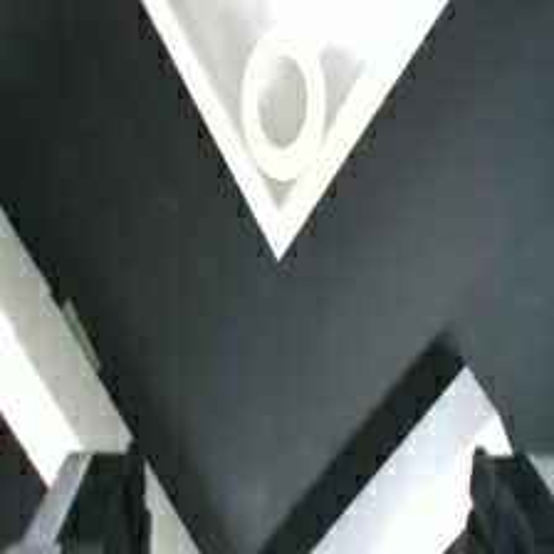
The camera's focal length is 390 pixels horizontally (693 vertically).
Quick one: depth of the round socket at (280, 100)?

approx. 17.8 cm

Quick one: depth of point (142, 169)?

approx. 18.2 cm

Quick one: depth of point (476, 424)?

approx. 18.5 cm

Quick one: depth of point (95, 270)?

approx. 18.9 cm

Quick one: depth of point (488, 85)?

approx. 18.2 cm

Quick one: depth of point (265, 255)?

approx. 19.1 cm

